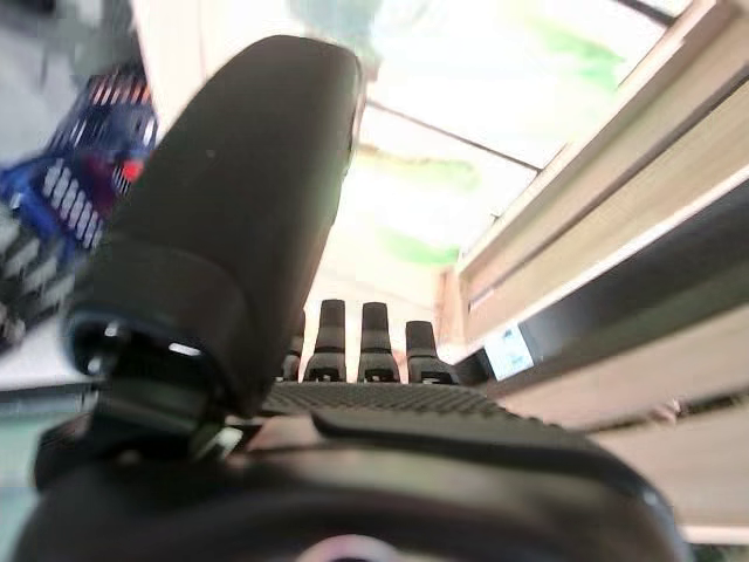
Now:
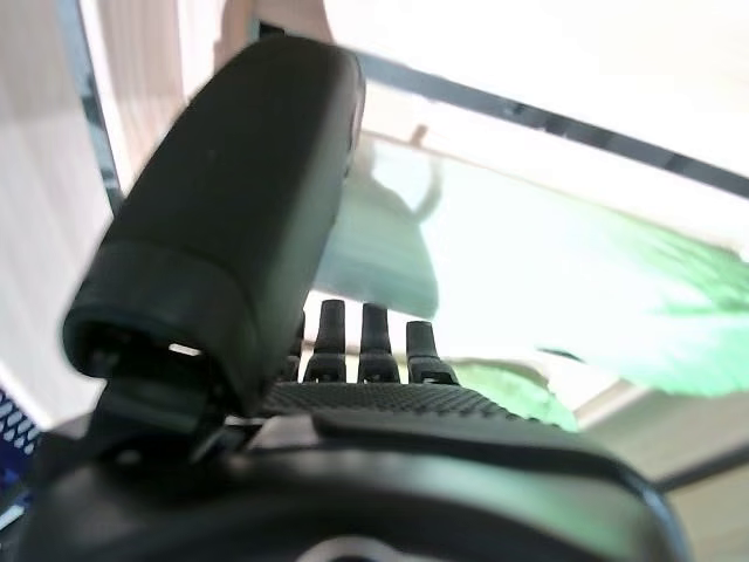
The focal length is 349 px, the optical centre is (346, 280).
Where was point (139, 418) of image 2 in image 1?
on the gripper
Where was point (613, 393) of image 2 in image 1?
[526, 193]
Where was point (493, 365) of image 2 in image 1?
[441, 163]
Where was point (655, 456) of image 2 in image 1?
[541, 227]
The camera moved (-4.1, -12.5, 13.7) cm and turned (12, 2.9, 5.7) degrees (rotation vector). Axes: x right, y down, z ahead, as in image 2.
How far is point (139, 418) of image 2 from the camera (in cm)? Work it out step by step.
In image 1: it moves with the camera, so can't triangulate
Depth by eye ≈ 5.0 cm
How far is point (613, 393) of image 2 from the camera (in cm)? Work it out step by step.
In image 1: (526, 193)
Lens distortion: small
Without the rotation = (526, 193) rotated by (-12, -2.9, -5.7) degrees = (493, 253)
Shift in y = 253 - 393 = -140 px
Pixels from centre = 253 - 280 = -27 px
Depth = (focal length × move down - pixels from centre × move ahead) / shift = (349 × (-12.5) - (-27) × 13.7) / (-140) = (-4362.5 - (-369.9)) / (-140) = -3992.6 / (-140) = 28.5 cm
